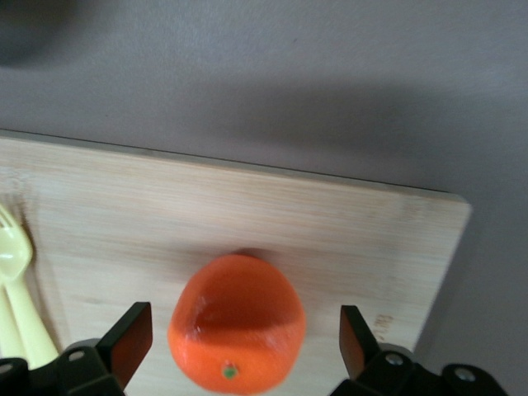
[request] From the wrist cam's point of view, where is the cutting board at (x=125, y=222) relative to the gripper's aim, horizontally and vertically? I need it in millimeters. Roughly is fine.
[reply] Left: 75 millimeters; up: 47 millimeters.
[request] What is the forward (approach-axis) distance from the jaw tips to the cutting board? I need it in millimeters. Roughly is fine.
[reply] 32 millimeters.
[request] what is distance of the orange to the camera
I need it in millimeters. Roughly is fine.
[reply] 151 millimeters.
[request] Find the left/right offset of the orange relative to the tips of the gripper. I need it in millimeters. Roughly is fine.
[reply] Left: 4 millimeters.
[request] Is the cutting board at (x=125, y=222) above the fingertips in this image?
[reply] Yes.
